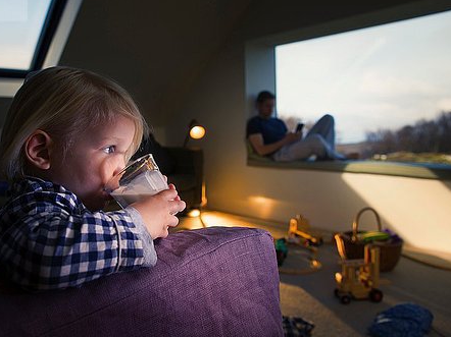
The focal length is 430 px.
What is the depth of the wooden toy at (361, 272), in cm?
223.6
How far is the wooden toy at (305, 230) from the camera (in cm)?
319.7
